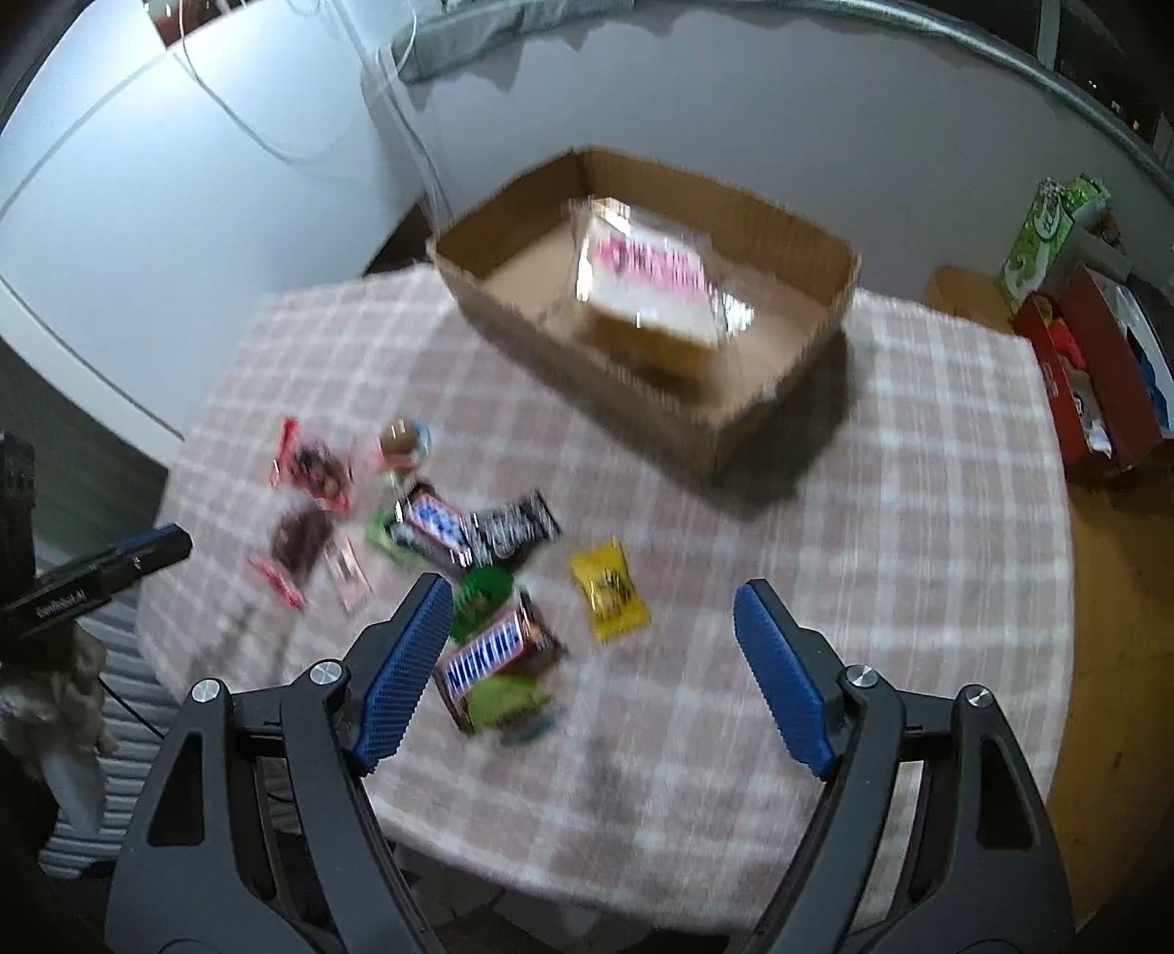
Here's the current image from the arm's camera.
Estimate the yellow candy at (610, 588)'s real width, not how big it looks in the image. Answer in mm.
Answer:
26 millimeters
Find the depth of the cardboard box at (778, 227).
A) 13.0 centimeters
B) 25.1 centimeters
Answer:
B
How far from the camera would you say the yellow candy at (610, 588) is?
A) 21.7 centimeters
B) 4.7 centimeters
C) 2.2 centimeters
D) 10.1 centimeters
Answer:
A
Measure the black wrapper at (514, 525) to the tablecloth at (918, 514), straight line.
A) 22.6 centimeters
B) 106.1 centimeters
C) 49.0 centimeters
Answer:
A
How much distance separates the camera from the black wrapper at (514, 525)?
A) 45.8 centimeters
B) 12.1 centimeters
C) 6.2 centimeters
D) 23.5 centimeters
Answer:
D
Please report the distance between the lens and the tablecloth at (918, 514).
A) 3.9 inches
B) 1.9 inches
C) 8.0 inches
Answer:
C
